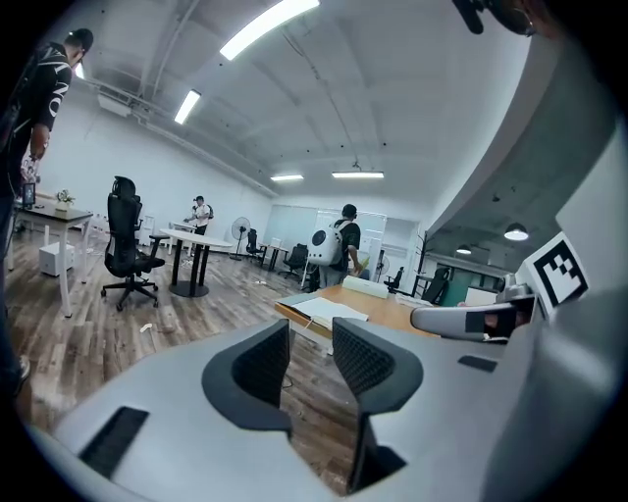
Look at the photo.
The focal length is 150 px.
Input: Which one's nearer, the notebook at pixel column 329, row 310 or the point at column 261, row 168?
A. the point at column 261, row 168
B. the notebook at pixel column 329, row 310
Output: B
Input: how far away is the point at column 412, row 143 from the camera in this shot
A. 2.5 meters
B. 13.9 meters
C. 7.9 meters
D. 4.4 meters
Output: A
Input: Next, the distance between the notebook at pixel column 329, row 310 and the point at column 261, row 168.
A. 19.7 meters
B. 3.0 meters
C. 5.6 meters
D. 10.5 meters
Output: C
